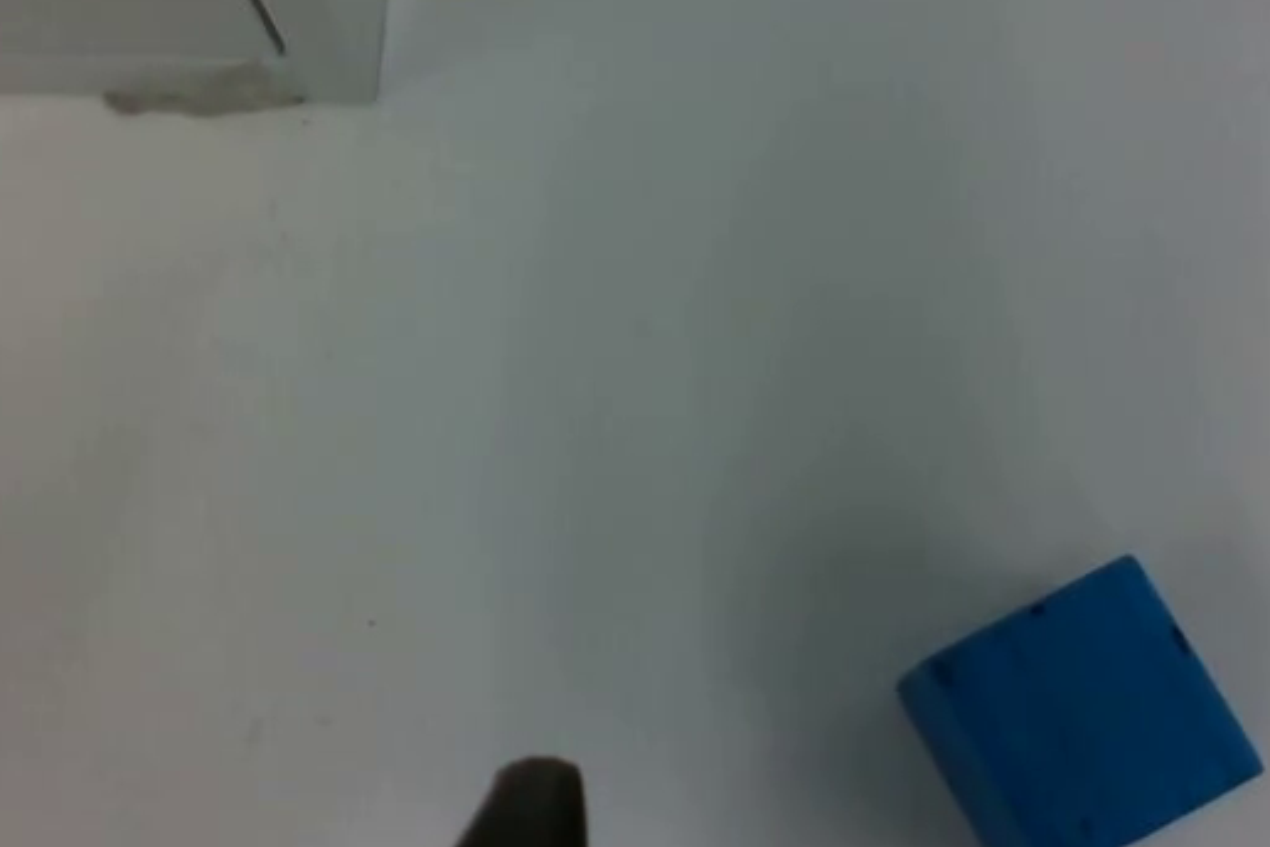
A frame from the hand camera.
| true width of the blue block | 6.2 cm |
